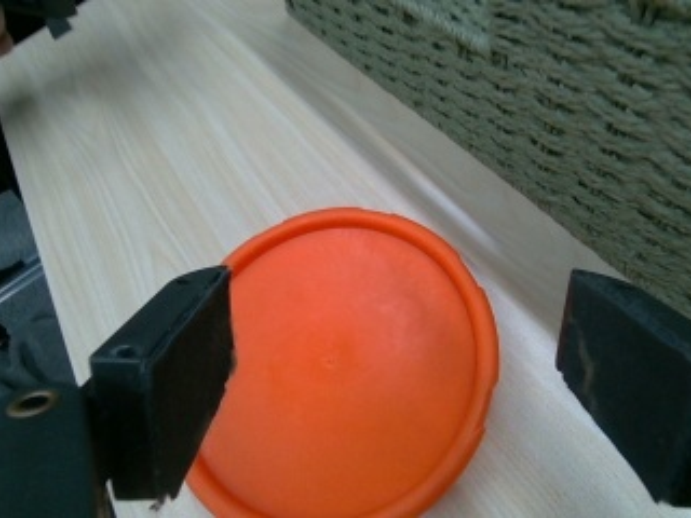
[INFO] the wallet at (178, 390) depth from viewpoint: no wallet in this image
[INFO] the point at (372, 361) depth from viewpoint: 205 millimeters
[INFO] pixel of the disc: (357, 367)
